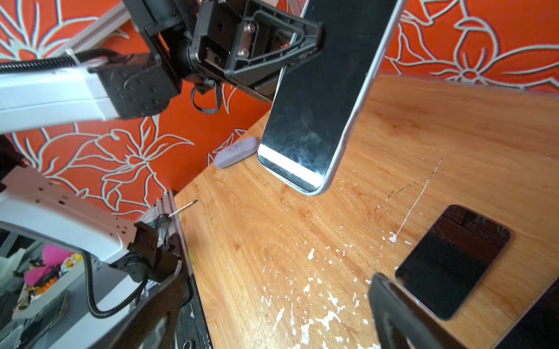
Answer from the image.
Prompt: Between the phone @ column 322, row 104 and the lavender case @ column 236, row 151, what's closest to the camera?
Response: phone

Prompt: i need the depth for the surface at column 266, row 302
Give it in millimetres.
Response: 364

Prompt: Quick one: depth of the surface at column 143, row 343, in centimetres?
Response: 7.0

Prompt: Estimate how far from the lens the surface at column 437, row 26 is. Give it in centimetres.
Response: 44.2

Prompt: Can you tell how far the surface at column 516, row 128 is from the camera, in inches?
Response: 13.8

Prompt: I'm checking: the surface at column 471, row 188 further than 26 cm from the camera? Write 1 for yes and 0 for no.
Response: 1

